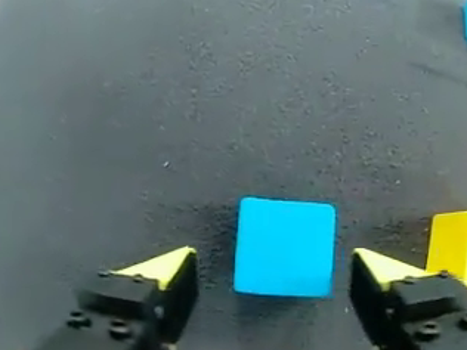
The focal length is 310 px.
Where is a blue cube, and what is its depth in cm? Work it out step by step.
Pixel: (285, 237)
Edge pixels: (237, 244), (333, 252)
Size in pixels = sqrt((333 - 237)^2 + (252 - 244)^2) = 96 px
Real size ≈ 3.1 cm
Depth = focal length * real size / size in pixels = 310 * 3.1 / 96 = 10.0 cm
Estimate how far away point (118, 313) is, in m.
0.063
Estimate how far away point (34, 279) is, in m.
0.104
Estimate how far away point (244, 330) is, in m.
0.109
